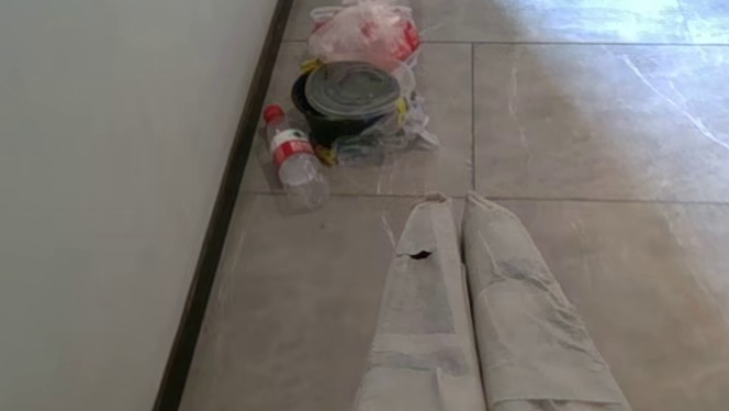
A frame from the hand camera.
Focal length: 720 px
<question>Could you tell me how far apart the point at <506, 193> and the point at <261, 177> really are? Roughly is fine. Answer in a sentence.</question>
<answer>My estimate is 0.38 m.</answer>
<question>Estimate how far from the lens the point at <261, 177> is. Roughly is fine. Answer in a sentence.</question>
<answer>The depth is 1.12 m.</answer>
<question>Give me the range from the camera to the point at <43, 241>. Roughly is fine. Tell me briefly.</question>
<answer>Depth: 0.59 m.</answer>
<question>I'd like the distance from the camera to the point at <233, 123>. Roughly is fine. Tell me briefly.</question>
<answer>1.12 m.</answer>
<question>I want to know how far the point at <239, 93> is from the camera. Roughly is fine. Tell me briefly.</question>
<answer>Approximately 1.16 m.</answer>
